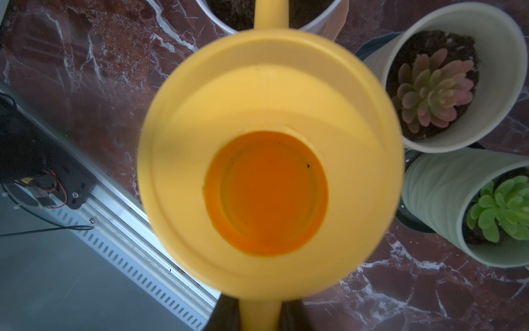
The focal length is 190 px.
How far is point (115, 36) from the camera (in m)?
0.256
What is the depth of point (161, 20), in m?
0.246
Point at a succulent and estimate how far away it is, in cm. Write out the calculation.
Position in the image: (434, 88)
Opposite edges: (425, 54), (445, 127)
Size in the image = √((445 − 425)² + (127 − 54)²) = 76 px
Real size ≈ 6.3 cm
Distance = focal length × real size ÷ size in the image = 190 × 6.3 ÷ 76 = 15.8 cm
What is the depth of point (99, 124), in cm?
28.8
